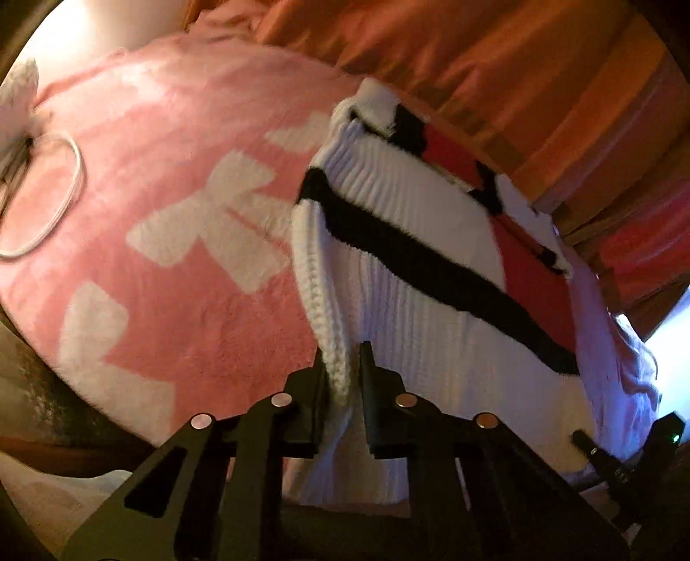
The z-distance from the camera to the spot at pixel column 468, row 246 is two hundred fifty-three millimetres.
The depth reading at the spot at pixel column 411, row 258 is two hundred three millimetres.
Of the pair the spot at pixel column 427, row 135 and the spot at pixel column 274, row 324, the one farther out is the spot at pixel column 427, row 135.
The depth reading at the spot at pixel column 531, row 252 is three hundred forty-one millimetres.
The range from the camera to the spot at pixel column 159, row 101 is one hundred eighty-five millimetres.
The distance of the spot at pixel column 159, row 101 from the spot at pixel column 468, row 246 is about three hundred seventy-five millimetres.
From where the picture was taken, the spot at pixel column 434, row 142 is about three hundred twenty-seven millimetres away.
